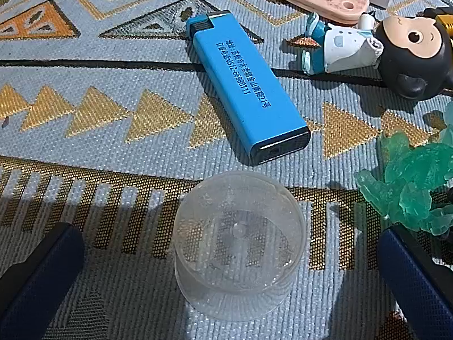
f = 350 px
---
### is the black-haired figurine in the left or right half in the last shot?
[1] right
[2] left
1

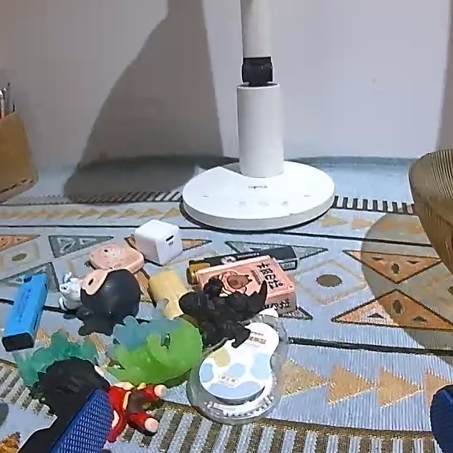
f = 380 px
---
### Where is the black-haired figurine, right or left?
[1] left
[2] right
1

